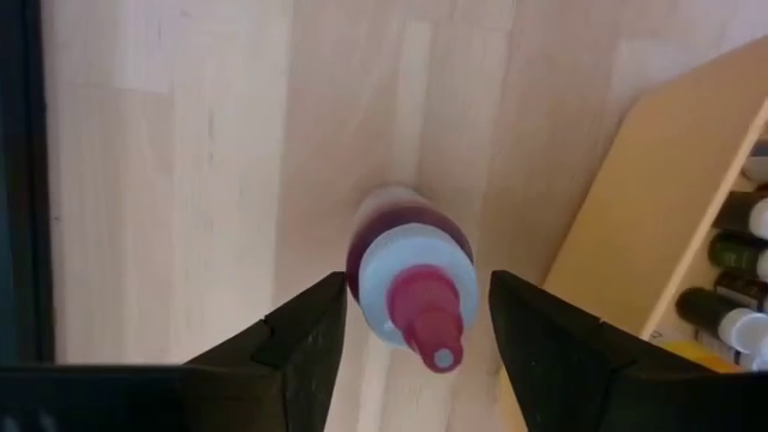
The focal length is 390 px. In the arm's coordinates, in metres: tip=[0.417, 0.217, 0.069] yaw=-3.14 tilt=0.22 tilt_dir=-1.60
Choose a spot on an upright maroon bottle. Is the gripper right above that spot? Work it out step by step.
Upright maroon bottle: pixel (412, 283)
Spot straight below the gripper: (423, 288)
Gap right in the picture ≈ -0.006 m
Gap up in the picture ≈ 0.011 m
Picture right, in the arm's axes = (cos(yaw), sin(yaw)) = (cos(-3.14), sin(-3.14)) = (-1.000, -0.002)
Picture up, in the arm's axes = (-sin(yaw), cos(yaw)) = (0.002, -1.000)
Move = gap right × picture right + gap up × picture up = -0.006 × (-1.000, -0.002) + 0.011 × (0.002, -1.000) = (0.006, -0.011) m
Target = tip + move = (0.417, 0.217) + (0.006, -0.011) = (0.423, 0.206) m
Length of the move = √(0.006² + (-0.011)²) = 0.013 m
Lined up (within 0.02 m)? 0.013 < 0.02, so yes
